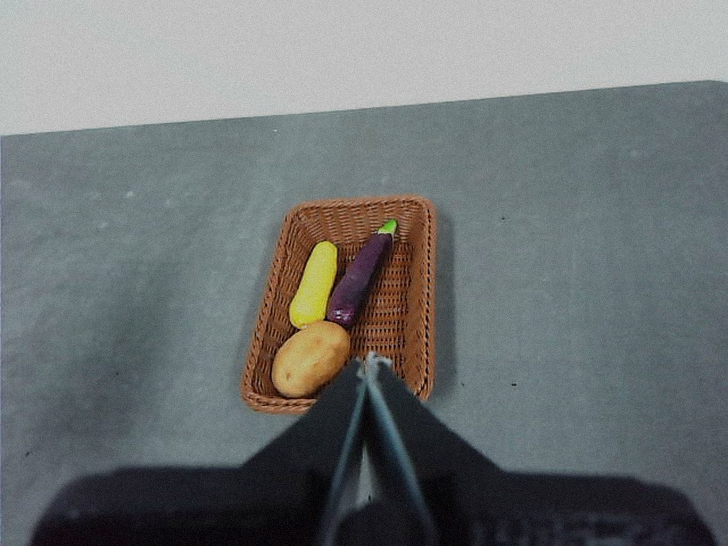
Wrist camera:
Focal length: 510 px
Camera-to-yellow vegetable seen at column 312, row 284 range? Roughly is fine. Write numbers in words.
Fifty-nine centimetres
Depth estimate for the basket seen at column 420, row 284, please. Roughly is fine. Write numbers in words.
Fifty-seven centimetres
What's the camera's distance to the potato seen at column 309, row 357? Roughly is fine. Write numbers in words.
Fifty-two centimetres
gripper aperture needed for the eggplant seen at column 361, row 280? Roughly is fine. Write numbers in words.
Four centimetres
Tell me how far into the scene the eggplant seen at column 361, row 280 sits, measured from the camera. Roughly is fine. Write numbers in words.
Fifty-nine centimetres
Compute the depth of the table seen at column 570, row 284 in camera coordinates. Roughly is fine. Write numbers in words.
Sixty-one centimetres
